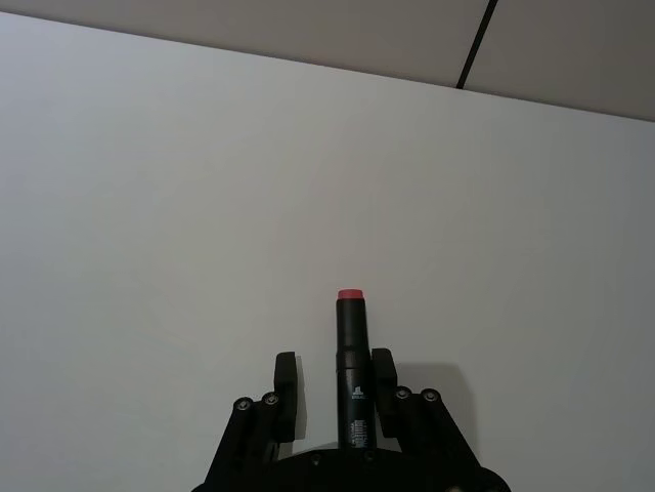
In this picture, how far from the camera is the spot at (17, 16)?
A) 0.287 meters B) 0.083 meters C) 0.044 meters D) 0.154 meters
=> A) 0.287 meters
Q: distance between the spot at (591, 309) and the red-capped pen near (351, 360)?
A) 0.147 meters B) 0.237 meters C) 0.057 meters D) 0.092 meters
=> A) 0.147 meters
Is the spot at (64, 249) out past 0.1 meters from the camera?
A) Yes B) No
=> A) Yes
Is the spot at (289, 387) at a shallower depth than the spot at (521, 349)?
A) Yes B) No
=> A) Yes
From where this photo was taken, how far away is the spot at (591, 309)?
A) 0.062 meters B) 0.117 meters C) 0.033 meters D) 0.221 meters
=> D) 0.221 meters
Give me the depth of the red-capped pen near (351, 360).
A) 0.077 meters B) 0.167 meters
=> B) 0.167 meters
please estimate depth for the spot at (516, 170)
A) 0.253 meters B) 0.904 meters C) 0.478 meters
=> A) 0.253 meters
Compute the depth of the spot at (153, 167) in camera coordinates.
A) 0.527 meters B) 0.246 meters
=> B) 0.246 meters
